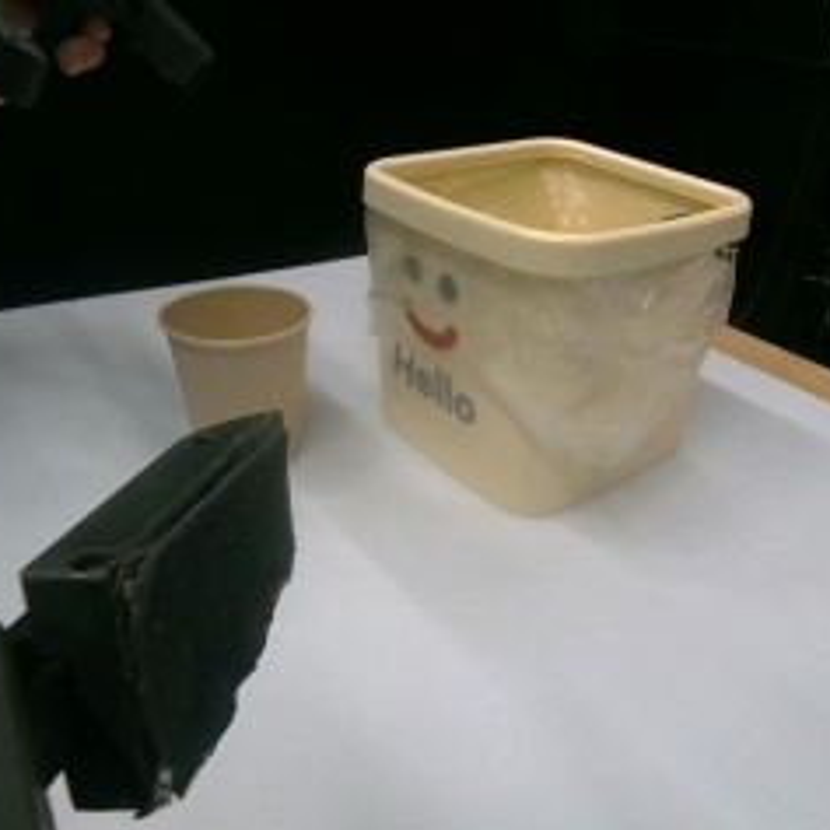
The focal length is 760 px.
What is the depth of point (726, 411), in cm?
50.6
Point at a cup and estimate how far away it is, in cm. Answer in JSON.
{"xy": [250, 383], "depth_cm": 36.4}
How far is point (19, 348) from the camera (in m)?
0.496
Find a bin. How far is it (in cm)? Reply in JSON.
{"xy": [551, 246], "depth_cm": 31.0}
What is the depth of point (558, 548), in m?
0.369
